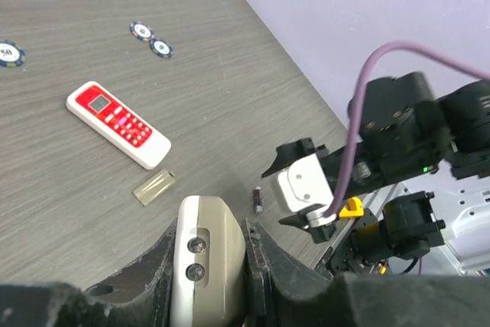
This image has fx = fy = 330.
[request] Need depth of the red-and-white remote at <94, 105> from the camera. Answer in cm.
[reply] Around 40.8 cm
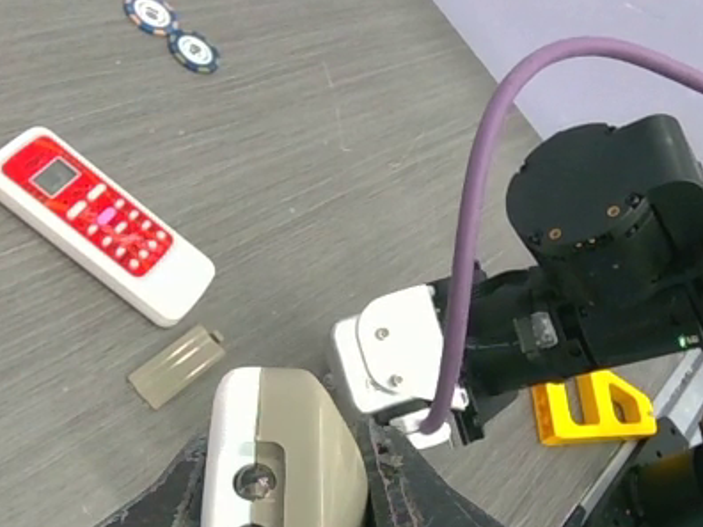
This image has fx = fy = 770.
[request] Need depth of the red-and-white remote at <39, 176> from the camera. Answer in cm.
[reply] Around 41.9 cm
